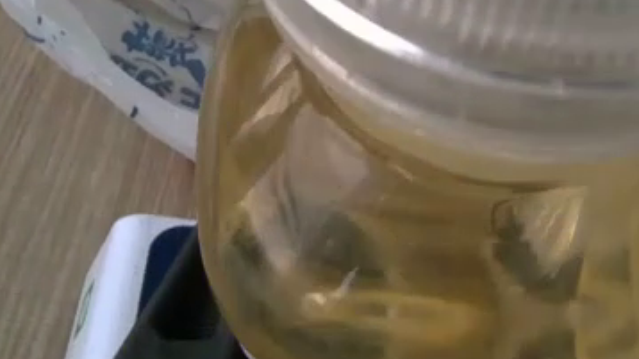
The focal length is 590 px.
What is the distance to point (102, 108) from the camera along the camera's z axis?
0.276 metres

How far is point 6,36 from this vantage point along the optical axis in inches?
10.86

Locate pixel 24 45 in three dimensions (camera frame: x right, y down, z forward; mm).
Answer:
(-133, -61, 277)

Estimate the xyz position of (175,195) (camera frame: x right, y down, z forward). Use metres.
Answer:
(-0.063, 0.007, 0.265)

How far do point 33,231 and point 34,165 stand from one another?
0.030 metres

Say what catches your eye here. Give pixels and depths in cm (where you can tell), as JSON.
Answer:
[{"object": "bottle", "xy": [477, 229]}, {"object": "scanner", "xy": [99, 340], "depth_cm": 16.5}]

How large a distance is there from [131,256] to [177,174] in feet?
0.312

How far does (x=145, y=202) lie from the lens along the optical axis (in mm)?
257

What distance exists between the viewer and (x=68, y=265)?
23.0 centimetres

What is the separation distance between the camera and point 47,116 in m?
0.262

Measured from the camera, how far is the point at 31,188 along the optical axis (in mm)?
241

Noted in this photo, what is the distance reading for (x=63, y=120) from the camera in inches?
10.40

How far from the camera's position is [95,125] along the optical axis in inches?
10.57
